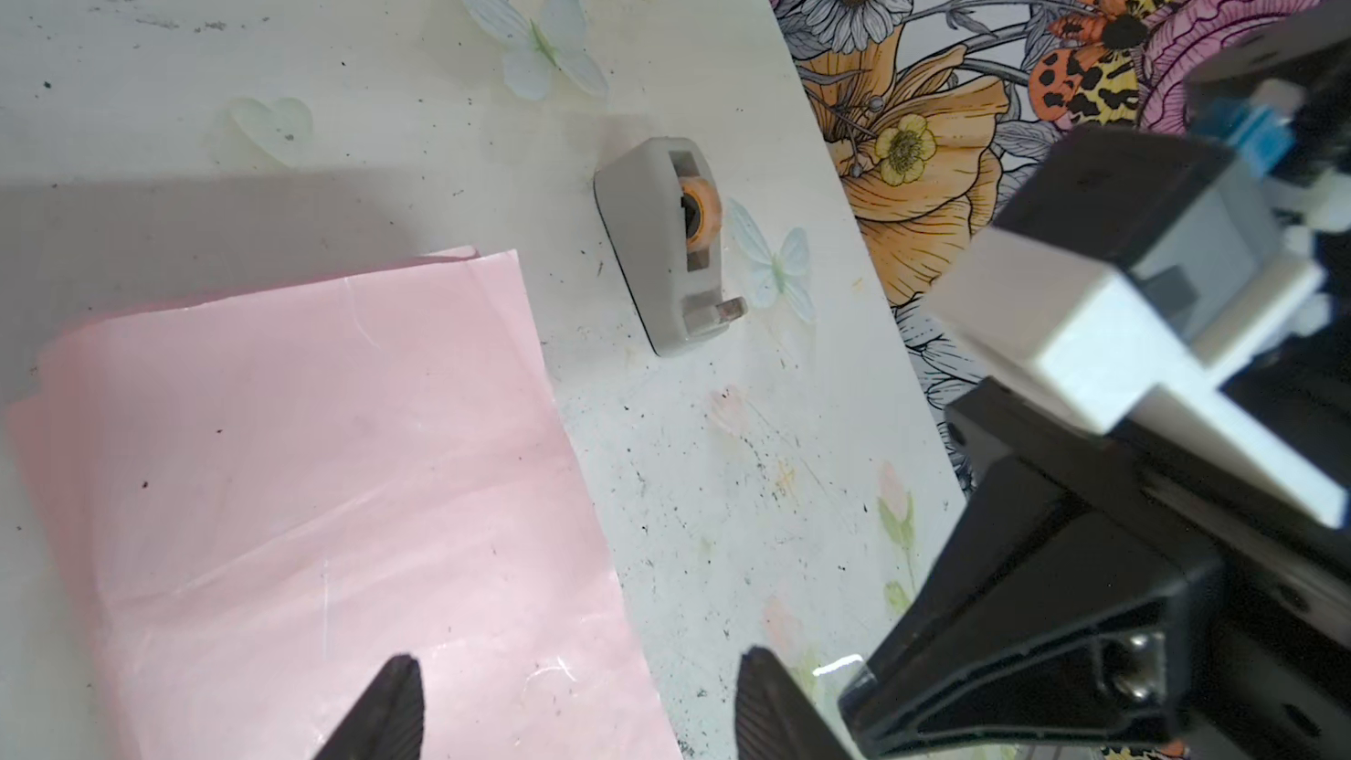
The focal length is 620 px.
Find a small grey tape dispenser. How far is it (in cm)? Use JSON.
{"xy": [669, 244], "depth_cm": 35.7}
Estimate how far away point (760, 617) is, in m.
0.37
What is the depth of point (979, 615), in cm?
15.4
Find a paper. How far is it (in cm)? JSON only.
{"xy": [336, 475], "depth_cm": 17.2}
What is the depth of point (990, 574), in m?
0.16
